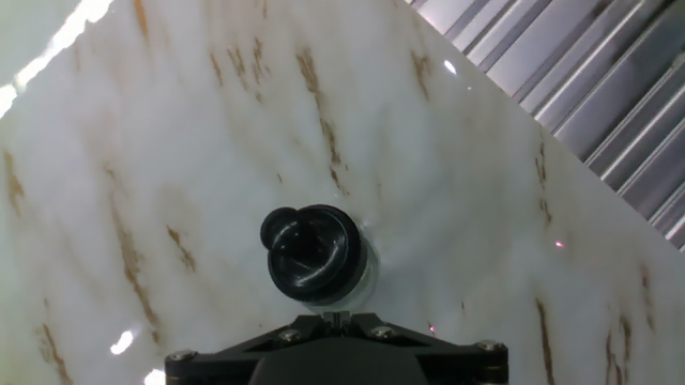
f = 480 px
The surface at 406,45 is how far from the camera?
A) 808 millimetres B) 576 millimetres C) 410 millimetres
C) 410 millimetres
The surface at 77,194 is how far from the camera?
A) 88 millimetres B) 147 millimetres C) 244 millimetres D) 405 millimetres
D) 405 millimetres
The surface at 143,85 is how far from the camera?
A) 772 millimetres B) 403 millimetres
B) 403 millimetres
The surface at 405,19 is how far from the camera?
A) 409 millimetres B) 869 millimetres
A) 409 millimetres
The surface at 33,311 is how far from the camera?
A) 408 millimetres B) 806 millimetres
A) 408 millimetres
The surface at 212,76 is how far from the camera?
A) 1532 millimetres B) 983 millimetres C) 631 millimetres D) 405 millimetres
D) 405 millimetres
